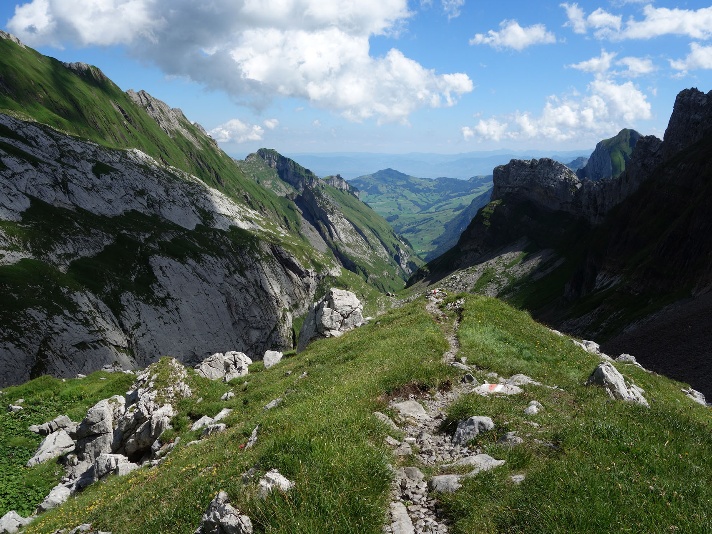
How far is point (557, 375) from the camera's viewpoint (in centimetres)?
1581

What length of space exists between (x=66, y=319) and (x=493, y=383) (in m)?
90.0

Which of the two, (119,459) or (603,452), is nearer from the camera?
(603,452)

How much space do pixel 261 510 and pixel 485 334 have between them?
16.0m

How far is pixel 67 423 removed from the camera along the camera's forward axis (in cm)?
2546

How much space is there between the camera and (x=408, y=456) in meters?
8.87

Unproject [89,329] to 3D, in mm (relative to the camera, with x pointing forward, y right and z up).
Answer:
(79416, -55921, -13443)

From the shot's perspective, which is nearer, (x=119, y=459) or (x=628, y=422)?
(x=628, y=422)

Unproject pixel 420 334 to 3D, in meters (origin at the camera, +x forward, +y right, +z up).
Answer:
(19.66, 3.55, -3.71)

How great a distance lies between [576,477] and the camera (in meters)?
6.53

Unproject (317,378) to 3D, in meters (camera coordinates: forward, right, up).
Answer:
(16.47, -1.68, -5.06)

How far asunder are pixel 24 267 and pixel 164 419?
83786mm

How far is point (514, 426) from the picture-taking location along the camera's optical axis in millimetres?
9528

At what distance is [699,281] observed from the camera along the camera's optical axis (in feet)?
209

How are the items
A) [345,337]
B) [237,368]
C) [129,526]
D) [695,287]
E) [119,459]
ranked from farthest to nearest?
[695,287], [237,368], [345,337], [119,459], [129,526]

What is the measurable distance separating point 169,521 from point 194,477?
1.47 meters

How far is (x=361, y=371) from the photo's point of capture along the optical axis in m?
15.0

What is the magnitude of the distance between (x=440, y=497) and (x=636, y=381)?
19.0 metres

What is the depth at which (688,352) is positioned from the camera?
44.4 m

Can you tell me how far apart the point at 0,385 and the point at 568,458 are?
274 ft

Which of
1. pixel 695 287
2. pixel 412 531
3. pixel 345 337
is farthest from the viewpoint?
pixel 695 287

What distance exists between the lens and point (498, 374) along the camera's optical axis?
15346 mm

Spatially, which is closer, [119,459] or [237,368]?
[119,459]
